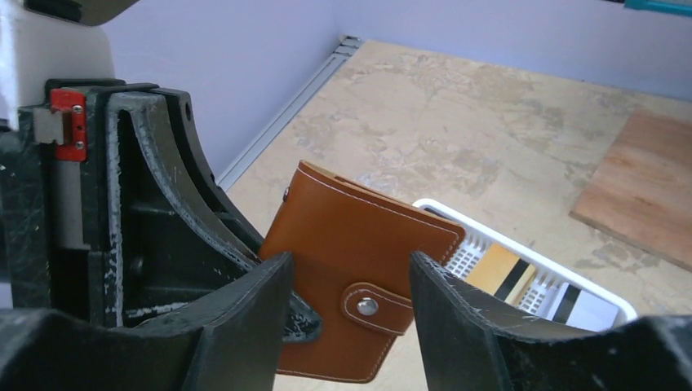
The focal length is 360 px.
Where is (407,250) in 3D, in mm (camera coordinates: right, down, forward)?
(24, 22, 153)

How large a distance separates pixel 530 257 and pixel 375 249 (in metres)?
0.33

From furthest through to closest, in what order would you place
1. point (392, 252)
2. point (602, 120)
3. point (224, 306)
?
point (602, 120)
point (392, 252)
point (224, 306)

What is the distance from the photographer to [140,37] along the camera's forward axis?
0.50 metres

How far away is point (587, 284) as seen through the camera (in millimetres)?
381

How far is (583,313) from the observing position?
37.0 centimetres

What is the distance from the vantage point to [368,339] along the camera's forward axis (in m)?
0.17

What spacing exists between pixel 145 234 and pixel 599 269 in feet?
1.59

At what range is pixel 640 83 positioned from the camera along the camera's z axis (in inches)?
21.64

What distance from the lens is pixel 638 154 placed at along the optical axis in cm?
48.5

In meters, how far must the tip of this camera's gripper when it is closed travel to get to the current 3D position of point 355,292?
0.02

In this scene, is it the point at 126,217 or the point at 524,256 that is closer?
the point at 126,217

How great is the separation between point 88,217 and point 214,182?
0.05 metres

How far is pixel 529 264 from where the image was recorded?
0.41 m

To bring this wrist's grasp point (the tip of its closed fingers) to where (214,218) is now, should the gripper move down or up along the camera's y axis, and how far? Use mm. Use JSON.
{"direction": "up", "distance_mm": 19}

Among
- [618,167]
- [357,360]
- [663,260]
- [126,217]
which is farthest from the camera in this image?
[618,167]

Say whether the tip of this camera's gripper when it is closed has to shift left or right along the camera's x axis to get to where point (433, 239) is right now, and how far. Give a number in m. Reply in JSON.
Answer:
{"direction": "right", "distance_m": 0.036}

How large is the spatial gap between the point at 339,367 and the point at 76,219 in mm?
129

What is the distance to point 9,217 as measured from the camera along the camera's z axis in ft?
0.33

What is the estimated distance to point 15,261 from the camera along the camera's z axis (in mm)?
103

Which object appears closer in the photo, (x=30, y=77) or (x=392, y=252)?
(x=30, y=77)

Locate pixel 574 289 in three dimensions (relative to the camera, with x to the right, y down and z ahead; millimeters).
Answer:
(243, 98, 384)

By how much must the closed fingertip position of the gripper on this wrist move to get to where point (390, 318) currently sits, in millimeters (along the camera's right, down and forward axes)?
(20, 29, 17)

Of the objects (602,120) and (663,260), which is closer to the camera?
(663,260)

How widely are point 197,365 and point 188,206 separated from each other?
0.235ft

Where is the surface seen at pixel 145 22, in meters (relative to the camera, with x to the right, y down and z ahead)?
(-0.296, -0.255, 0.500)

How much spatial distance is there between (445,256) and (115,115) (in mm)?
131
